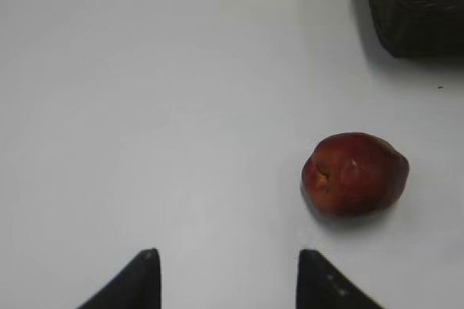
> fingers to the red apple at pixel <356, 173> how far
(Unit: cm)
20.5 cm
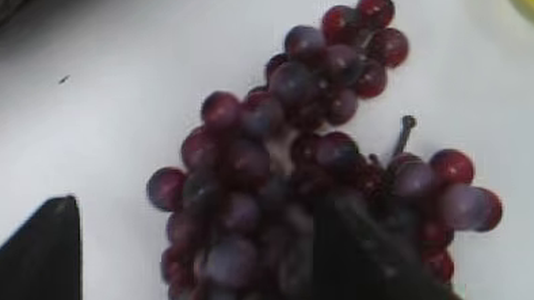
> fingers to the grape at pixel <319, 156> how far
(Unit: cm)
17.2 cm
